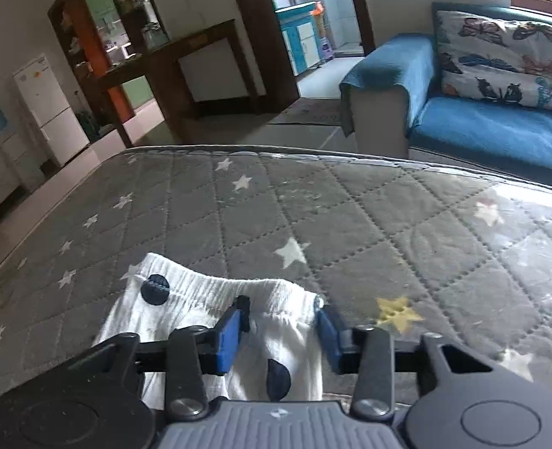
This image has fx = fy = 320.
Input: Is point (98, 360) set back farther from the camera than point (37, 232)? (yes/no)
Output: no
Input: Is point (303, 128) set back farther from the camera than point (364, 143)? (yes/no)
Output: yes
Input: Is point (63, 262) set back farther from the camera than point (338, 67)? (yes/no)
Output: no
